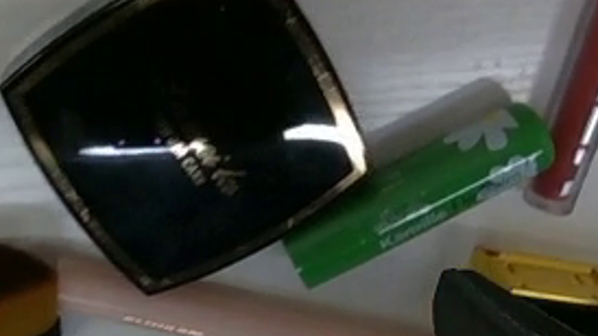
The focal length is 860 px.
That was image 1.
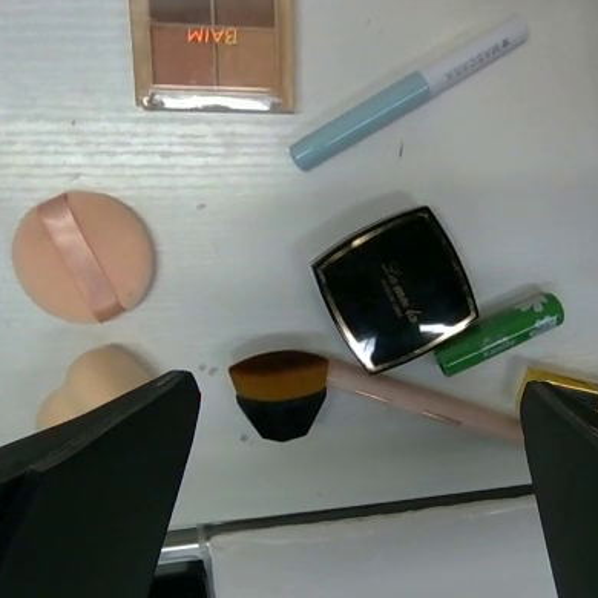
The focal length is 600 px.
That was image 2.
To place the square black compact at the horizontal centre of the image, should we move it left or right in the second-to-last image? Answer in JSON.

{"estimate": "right"}

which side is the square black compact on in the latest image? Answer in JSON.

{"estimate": "right"}

